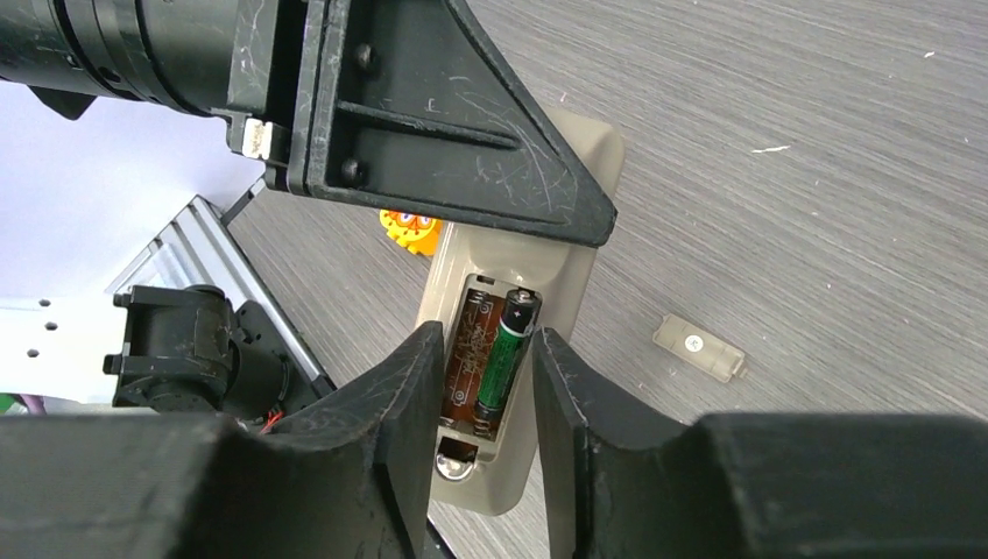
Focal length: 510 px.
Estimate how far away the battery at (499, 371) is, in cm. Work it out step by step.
Physical size ≈ 4.8 cm
Edge pixels: (479, 433), (526, 290)
Apparent size = √((526 - 479)² + (433 - 290)²) = 151 px
Distance from the camera = focal length × physical size / apparent size = 510 × 4.8 / 151 = 16.2 cm
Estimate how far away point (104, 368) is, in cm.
31.4
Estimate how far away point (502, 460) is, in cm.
16.1
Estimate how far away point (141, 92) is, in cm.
15.4
